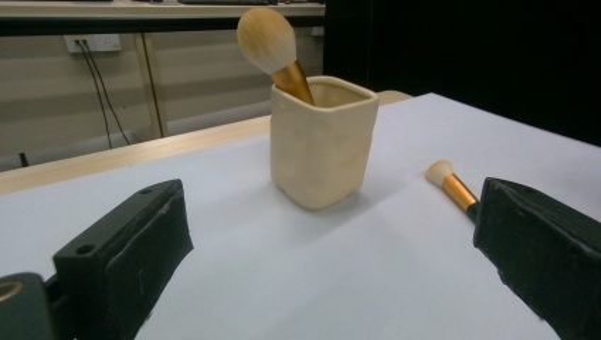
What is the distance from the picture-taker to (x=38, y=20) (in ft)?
2.473

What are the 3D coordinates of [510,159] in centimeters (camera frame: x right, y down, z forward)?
(29.5, -1.5, 42.9)

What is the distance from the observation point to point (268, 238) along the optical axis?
0.892 ft

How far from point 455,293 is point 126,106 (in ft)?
4.643

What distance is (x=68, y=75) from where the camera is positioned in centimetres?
112.4

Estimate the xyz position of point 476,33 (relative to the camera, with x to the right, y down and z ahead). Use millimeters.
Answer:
(530, -413, 919)

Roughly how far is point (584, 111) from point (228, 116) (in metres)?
1.442

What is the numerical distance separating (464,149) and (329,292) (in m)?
0.328

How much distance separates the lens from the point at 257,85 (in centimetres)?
167.4

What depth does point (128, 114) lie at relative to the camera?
4.317 ft

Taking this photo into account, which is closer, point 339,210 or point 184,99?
point 339,210

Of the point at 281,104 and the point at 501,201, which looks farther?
the point at 281,104

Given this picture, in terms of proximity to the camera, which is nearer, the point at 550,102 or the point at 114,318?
the point at 114,318

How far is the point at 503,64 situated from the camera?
0.876m

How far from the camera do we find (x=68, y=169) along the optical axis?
0.379 m

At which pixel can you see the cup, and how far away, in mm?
(322, 142), 258 mm

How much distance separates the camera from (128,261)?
0.212ft

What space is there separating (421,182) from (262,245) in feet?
0.688
